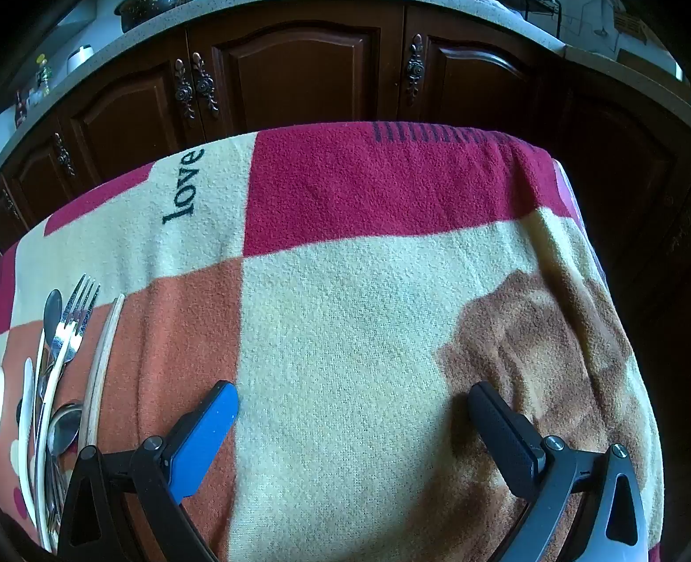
Input: Which is the more distant of the surface at [396, 295] and the surface at [377, 433]? Use a full sentence.
Output: Of the surface at [396, 295] and the surface at [377, 433], the camera is farther from the surface at [396, 295].
Input: Along the viewing direction, how far away is the surface at [410, 216]? Use a full sentence.
Output: In camera coordinates, the surface at [410, 216] has a depth of 15.2 centimetres.
Input: Now find how far the surface at [396, 295] is from the surface at [259, 304]. Use a full sentence.
Output: The Euclidean distance from the surface at [259, 304] to the surface at [396, 295] measures 6.7 centimetres.
Input: How far is the surface at [388, 383] located from the surface at [560, 228]? Use a full sentence.
Output: A string stretched from the surface at [388, 383] to the surface at [560, 228] would measure 16.1 centimetres.
Input: how far is it the surface at [410, 216] to the surface at [377, 433]
Use a full sentence.
Output: As the crow flies, the surface at [410, 216] to the surface at [377, 433] is 11.6 centimetres.
Input: The surface at [388, 383] vs the surface at [560, 228]: is the first one nearer the camera? Write 1 for yes and 0 for no.
Output: 1
